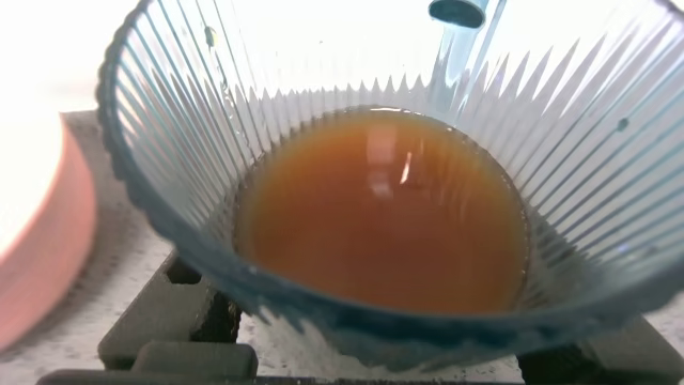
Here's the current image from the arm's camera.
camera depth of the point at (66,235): 14.0 centimeters.
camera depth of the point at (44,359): 15.7 centimeters.
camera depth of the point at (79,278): 18.1 centimeters.
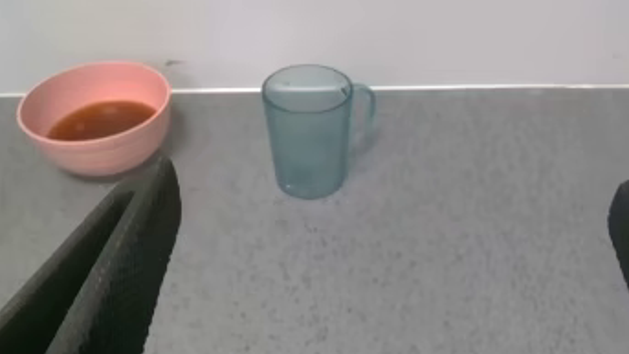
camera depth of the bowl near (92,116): 65.6 centimeters.
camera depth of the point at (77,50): 72.0 centimeters.
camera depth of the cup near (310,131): 53.8 centimeters.
